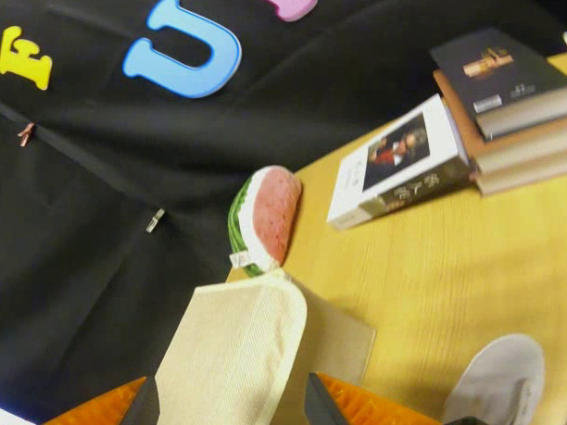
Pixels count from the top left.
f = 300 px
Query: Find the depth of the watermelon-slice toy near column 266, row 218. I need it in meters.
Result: 0.609
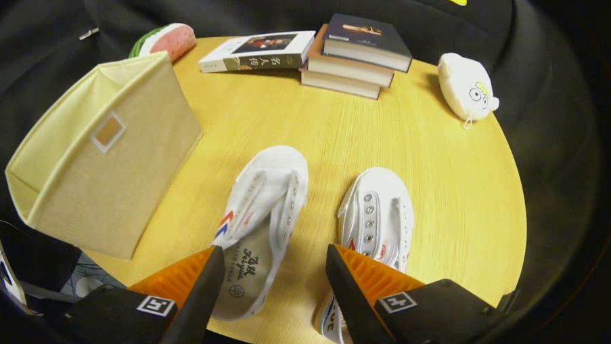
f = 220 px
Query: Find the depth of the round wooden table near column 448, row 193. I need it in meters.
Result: 0.287
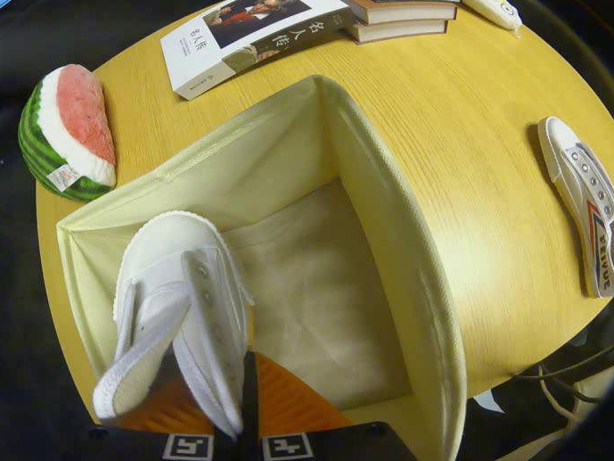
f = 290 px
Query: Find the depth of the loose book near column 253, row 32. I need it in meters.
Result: 0.281
